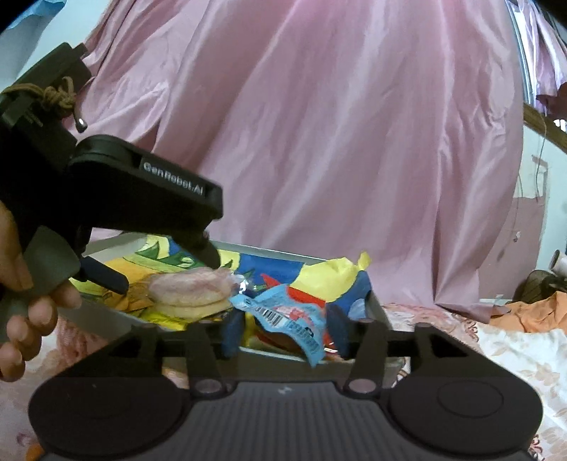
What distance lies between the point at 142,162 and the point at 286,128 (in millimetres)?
376

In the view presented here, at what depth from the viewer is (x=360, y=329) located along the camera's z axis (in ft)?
0.313

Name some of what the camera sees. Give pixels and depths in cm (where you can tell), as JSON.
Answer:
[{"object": "blue-wrapped snack", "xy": [291, 319]}, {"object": "rice cake", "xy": [191, 291], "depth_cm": 20.4}]

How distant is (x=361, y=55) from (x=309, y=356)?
0.472m

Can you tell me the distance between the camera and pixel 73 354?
0.590 ft

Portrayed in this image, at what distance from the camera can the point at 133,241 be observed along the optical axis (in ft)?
1.231

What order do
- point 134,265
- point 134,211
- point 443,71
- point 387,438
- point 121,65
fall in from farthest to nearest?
point 443,71
point 121,65
point 134,265
point 134,211
point 387,438

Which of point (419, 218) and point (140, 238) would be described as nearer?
point (140, 238)

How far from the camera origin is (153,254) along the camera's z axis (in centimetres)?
38.3

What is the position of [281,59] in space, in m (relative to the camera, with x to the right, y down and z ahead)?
(-0.008, -0.384, 0.440)

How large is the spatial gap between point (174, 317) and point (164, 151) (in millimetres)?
288

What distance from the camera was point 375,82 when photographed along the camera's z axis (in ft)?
1.224

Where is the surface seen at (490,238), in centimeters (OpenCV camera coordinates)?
(45.8, -1.7, 45.4)

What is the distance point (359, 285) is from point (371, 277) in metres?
0.205

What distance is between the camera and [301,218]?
0.442 meters

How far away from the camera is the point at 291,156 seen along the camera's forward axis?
42.9 centimetres

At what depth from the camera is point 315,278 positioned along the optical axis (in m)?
0.366

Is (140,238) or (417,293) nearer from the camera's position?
(140,238)
